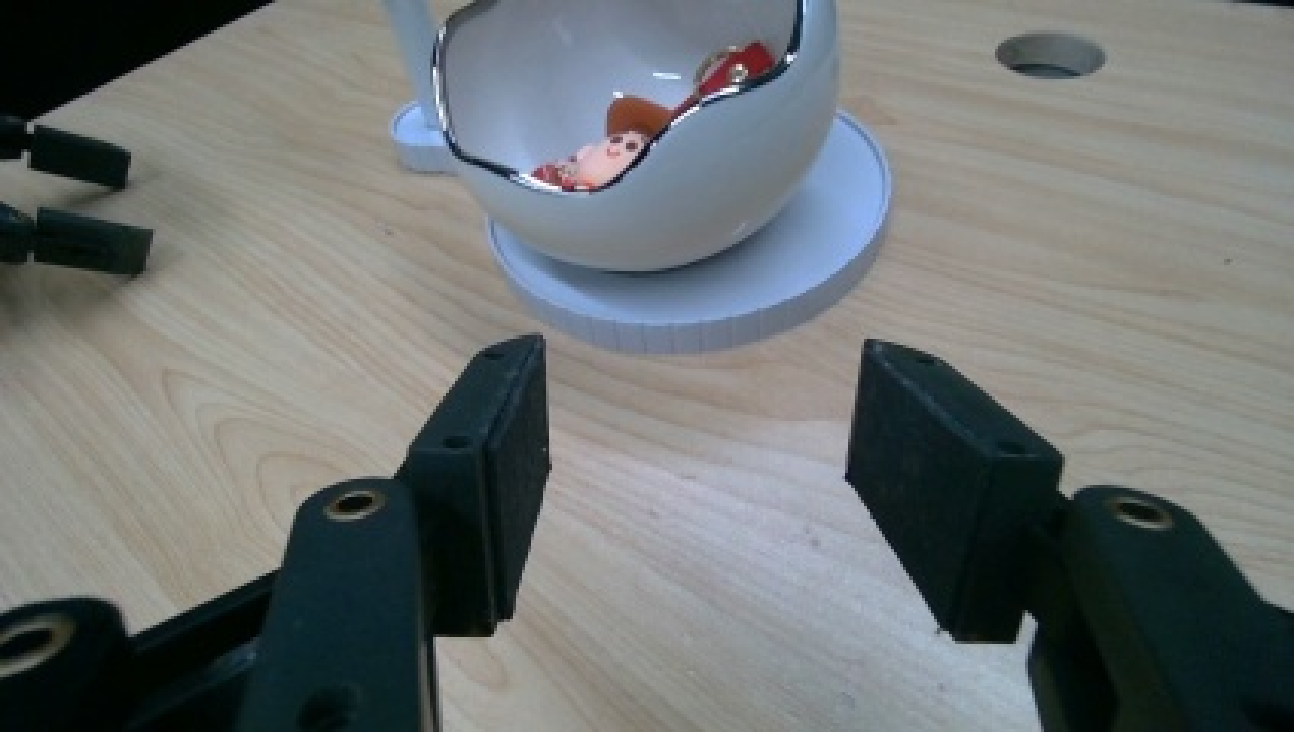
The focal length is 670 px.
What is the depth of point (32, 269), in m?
0.326
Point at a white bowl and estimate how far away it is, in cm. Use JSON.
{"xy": [535, 59], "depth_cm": 26.2}
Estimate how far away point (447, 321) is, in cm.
26.3
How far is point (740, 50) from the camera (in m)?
0.261
